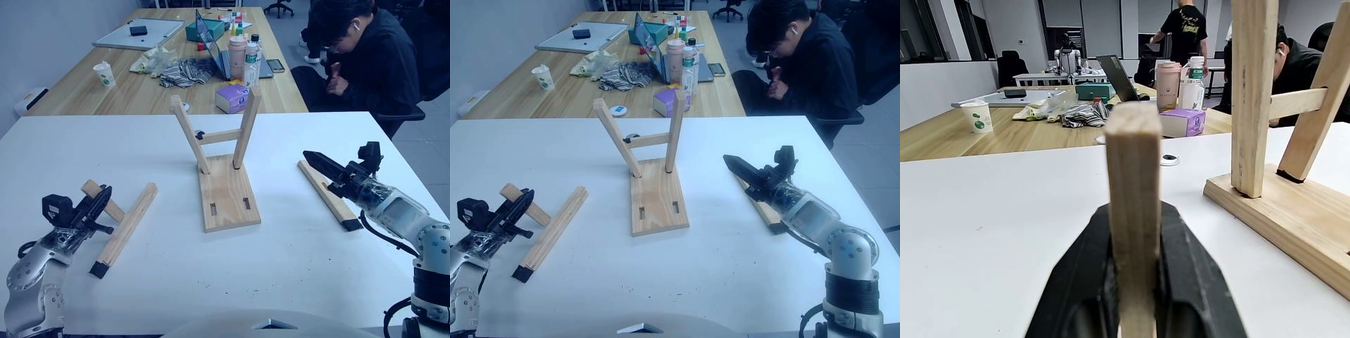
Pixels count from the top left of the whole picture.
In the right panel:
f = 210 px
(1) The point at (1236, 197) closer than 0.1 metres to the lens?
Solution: no
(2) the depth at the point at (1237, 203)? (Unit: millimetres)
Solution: I'd estimate 270 millimetres.
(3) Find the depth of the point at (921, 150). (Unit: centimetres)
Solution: 53.7 centimetres.
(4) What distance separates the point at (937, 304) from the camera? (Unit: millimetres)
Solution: It's about 181 millimetres away.
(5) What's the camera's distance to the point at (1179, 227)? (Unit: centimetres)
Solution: The depth is 6.9 centimetres.
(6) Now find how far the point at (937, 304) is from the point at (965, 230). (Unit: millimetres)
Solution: Looks like 97 millimetres.
